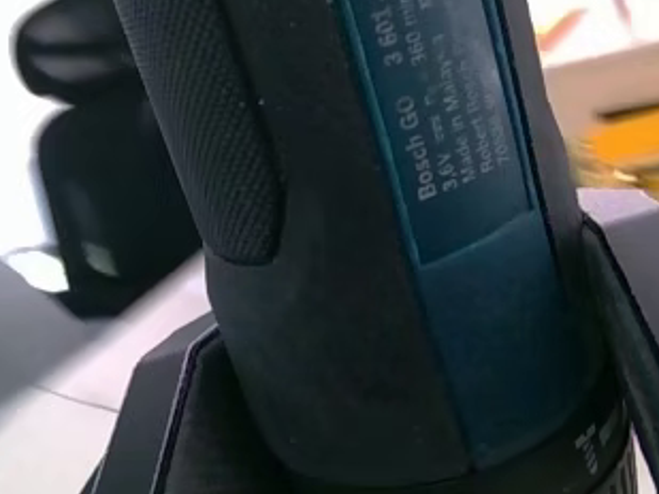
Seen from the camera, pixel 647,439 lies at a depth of 0.069 meters.
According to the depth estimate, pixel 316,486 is 0.077 meters from the camera.
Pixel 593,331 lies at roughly 0.075 meters from the camera.
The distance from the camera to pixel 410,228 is 0.064 meters.
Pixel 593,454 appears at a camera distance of 0.076 meters.
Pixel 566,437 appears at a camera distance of 0.074 meters.
